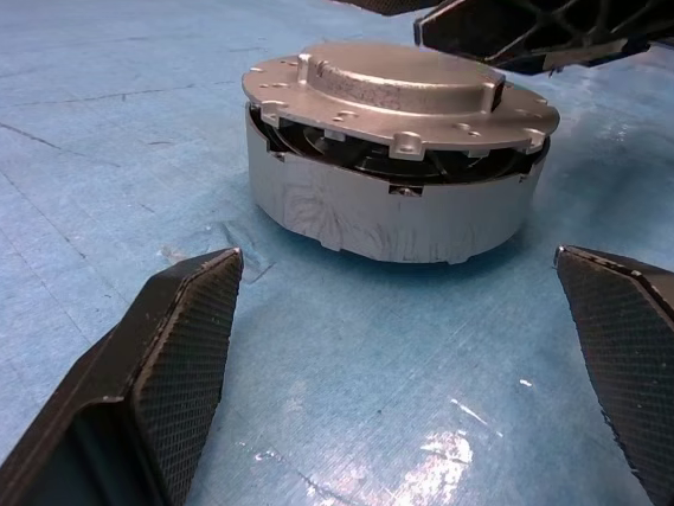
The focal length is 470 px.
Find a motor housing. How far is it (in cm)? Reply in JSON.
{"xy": [393, 205], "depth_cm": 11.0}
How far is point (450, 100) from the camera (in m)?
0.114
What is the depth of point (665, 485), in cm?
6.6
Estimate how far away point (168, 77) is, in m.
0.230
